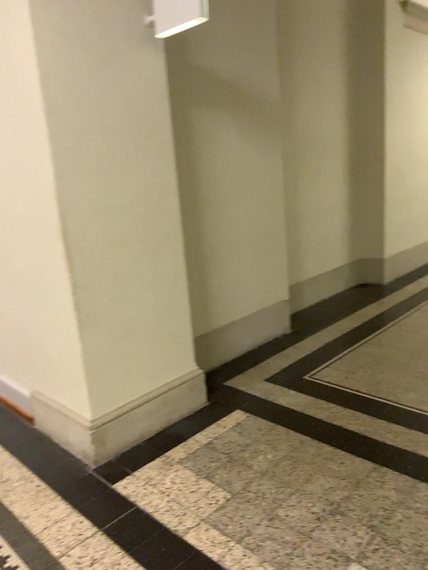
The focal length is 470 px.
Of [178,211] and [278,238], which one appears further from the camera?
[278,238]

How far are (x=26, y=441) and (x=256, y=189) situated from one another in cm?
241

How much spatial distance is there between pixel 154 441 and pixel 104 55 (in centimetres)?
205

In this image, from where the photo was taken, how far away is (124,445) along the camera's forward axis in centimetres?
264

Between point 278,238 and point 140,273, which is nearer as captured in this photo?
point 140,273

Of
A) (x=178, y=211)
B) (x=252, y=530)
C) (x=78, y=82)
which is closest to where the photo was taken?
(x=252, y=530)

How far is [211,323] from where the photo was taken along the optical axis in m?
3.57

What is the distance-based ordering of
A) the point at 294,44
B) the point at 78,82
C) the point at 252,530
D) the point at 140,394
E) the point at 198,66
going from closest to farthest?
the point at 252,530
the point at 78,82
the point at 140,394
the point at 198,66
the point at 294,44

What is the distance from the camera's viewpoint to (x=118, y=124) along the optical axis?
2.43m

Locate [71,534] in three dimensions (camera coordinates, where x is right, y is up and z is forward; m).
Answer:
(-0.62, -1.08, 2.04)

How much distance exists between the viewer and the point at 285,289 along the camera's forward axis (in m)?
4.27

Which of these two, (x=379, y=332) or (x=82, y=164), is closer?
(x=82, y=164)

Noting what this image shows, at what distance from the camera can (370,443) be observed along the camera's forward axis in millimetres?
2488

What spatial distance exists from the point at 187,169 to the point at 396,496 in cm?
230

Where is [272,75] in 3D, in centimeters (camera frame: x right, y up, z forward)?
(45, 164, 375)

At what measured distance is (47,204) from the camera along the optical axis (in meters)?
2.29

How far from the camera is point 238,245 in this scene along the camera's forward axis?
3.70 metres

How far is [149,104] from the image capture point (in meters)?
2.55

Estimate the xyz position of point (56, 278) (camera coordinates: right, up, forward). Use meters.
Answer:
(-0.80, 0.03, 2.40)

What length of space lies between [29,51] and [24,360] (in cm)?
179

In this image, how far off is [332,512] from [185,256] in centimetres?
188

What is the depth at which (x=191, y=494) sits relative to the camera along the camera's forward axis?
2.22m

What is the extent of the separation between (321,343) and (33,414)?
2.24 m
